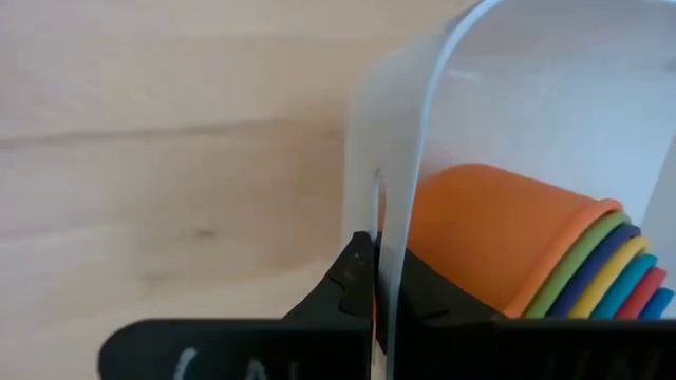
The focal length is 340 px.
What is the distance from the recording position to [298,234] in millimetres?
217

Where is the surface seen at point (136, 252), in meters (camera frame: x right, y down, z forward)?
(-0.109, 0.032, 0.181)

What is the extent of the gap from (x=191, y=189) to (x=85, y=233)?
55mm

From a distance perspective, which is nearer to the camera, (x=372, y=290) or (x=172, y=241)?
(x=372, y=290)

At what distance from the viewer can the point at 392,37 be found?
0.231 metres

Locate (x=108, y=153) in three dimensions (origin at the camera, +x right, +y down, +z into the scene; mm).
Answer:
(-118, -20, 172)

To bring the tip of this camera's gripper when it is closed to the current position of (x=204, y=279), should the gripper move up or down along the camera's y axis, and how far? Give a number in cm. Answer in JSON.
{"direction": "down", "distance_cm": 3.0}

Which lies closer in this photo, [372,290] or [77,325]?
[372,290]

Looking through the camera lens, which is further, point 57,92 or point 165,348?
point 57,92

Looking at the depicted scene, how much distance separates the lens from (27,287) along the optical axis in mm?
163

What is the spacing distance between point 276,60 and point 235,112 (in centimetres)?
4.0

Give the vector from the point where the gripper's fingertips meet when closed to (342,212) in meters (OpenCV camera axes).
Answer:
(-0.009, -0.006, 0.115)

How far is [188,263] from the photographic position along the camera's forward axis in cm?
19.2

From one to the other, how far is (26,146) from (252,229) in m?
0.114

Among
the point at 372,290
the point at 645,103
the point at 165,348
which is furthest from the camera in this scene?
the point at 645,103

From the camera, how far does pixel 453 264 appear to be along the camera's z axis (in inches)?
4.58

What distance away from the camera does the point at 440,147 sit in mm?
153

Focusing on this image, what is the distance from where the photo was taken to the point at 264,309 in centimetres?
21.2

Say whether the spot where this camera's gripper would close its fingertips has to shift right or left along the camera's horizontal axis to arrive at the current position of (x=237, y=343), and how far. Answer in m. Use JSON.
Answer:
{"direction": "left", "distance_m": 0.021}

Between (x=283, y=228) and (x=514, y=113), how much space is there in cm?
14.2

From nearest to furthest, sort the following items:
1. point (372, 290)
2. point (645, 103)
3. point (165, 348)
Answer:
point (165, 348)
point (372, 290)
point (645, 103)

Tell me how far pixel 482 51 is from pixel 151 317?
0.213 meters

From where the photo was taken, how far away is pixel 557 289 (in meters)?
0.092

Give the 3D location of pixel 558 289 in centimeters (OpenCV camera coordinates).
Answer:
(5.9, 2.6, 9.2)

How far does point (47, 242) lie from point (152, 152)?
65 millimetres

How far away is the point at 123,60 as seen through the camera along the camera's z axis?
0.561ft

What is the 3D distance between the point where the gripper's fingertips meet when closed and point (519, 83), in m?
0.109
